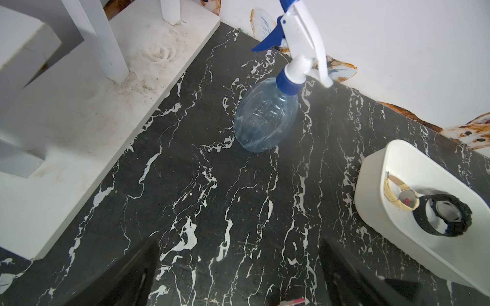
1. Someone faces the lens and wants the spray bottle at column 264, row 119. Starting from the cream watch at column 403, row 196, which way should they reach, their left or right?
Right
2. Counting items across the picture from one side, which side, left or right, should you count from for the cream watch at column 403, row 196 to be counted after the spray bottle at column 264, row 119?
Left
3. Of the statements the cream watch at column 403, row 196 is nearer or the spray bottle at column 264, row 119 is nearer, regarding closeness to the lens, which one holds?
The spray bottle is nearer
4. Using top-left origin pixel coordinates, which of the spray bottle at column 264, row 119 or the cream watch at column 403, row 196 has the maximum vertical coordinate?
The cream watch
